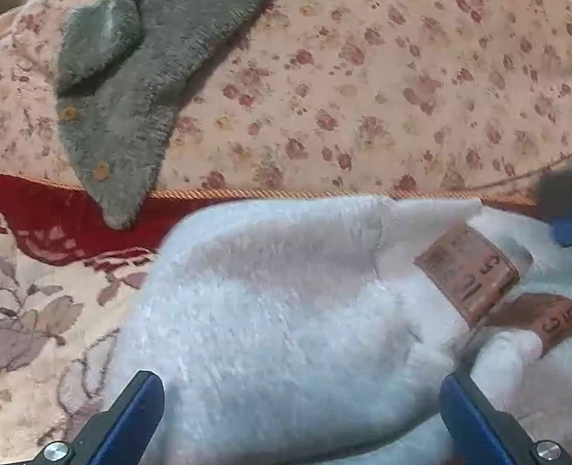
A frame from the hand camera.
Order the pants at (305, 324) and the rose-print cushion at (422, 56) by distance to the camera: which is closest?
The pants
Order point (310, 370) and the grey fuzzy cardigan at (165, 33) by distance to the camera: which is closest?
Point (310, 370)
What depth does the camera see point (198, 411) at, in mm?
117 millimeters
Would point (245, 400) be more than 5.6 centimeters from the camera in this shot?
Yes
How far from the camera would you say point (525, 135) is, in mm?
472 millimeters
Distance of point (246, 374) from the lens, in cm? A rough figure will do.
13 centimeters
